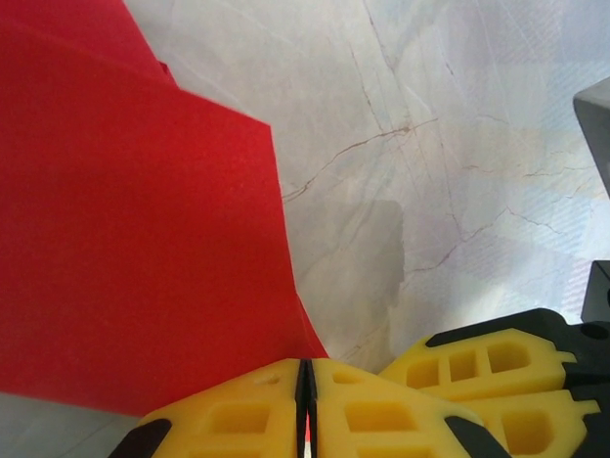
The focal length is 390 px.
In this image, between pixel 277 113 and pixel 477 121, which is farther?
pixel 477 121

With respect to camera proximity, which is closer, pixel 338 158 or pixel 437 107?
pixel 338 158

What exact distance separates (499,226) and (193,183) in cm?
13.8

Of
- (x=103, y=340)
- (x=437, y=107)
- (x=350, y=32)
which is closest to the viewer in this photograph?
(x=103, y=340)

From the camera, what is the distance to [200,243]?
0.214ft

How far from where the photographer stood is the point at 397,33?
0.090 m

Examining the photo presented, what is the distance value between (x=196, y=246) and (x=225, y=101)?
0.025 metres

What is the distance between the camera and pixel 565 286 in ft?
0.856

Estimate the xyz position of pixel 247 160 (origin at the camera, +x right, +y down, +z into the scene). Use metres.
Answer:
(-0.010, -0.012, 0.067)

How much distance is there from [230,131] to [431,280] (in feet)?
0.310

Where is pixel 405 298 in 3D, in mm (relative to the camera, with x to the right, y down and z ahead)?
(32, 23, 124)

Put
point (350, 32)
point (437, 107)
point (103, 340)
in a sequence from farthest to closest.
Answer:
1. point (437, 107)
2. point (350, 32)
3. point (103, 340)

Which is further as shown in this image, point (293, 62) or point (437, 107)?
point (437, 107)

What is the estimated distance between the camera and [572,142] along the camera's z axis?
7.52 inches

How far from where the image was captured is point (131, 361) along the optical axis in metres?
0.063

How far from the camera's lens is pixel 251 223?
2.79 inches

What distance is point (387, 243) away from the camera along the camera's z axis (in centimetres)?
10.9

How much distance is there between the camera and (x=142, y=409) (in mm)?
67

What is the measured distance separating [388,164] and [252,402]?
6.5cm

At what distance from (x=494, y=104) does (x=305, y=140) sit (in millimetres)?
83

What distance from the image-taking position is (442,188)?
121 mm

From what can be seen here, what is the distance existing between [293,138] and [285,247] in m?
0.022

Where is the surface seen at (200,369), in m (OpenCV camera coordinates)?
(-0.020, 0.027, 0.072)
